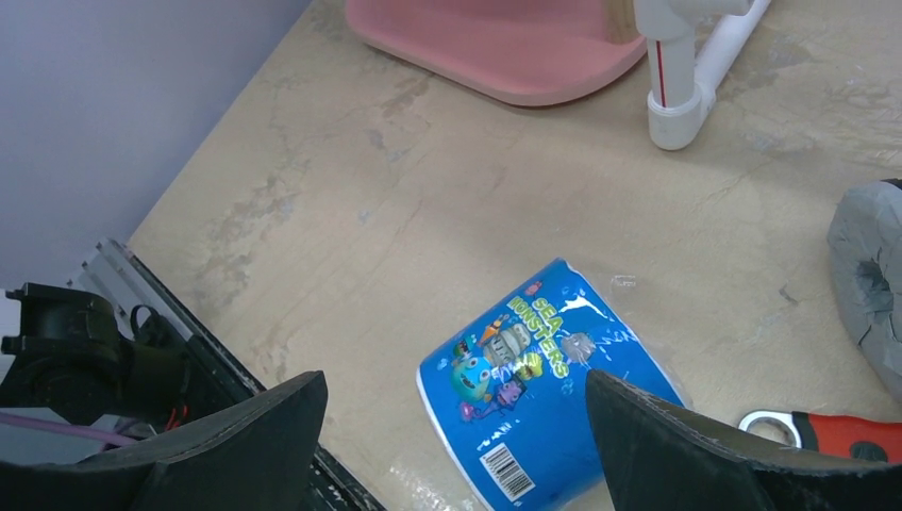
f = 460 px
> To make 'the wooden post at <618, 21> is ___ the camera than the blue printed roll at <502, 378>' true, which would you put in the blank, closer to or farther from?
Farther from
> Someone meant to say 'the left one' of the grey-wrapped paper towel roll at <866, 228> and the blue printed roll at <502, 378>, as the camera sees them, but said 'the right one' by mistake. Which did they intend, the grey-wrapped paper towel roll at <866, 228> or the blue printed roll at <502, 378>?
The blue printed roll
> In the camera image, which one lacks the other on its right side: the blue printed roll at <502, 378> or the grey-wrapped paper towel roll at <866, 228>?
The grey-wrapped paper towel roll
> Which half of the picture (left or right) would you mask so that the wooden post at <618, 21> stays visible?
Left
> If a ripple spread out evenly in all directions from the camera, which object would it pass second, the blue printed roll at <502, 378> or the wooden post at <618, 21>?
The wooden post
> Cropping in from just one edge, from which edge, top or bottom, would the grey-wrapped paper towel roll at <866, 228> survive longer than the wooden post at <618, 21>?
Top
